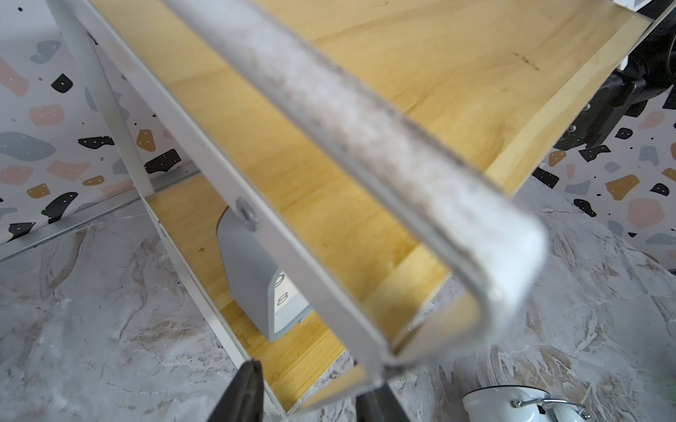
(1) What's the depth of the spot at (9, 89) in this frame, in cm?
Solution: Looks like 25.4 centimetres.
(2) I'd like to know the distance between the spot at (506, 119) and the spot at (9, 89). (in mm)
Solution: approx 422 millimetres
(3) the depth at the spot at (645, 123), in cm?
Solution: The camera is 59.1 centimetres from the spot at (645, 123).
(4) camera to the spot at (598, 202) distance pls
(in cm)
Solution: Somewhere near 68.9 centimetres.
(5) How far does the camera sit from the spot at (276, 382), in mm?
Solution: About 187 millimetres.
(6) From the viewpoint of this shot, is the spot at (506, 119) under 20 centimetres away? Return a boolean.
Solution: true
